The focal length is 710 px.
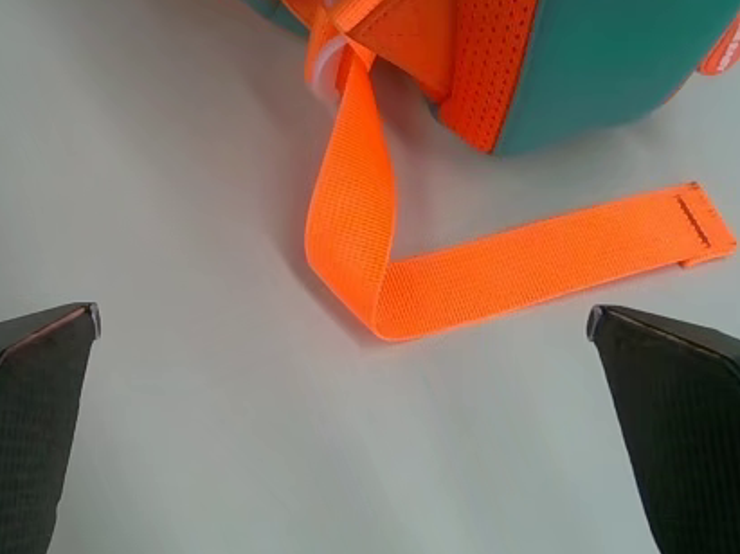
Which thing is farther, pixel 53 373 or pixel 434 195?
pixel 434 195

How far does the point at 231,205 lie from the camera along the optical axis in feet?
0.683

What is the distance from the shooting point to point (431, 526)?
172 millimetres

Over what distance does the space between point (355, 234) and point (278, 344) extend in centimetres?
3.8

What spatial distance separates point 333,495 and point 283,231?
76mm

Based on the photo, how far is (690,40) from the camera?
0.560ft

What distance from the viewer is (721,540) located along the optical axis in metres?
0.076

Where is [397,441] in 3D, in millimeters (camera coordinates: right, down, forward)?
(6, 41, 181)

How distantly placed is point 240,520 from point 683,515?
11.2 cm

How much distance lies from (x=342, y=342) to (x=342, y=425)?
2.2 centimetres

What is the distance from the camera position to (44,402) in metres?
0.078

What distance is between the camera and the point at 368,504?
0.173m

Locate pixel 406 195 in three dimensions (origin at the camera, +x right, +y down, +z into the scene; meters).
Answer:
(0.010, -0.024, 0.209)

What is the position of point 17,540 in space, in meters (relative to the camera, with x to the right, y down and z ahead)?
(-0.037, 0.027, 0.070)

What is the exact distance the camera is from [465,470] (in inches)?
7.02

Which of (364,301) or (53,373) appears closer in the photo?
(53,373)

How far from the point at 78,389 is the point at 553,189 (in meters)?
0.161

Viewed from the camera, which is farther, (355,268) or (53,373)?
(355,268)

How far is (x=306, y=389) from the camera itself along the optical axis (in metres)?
0.185

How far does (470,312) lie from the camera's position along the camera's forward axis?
194 millimetres
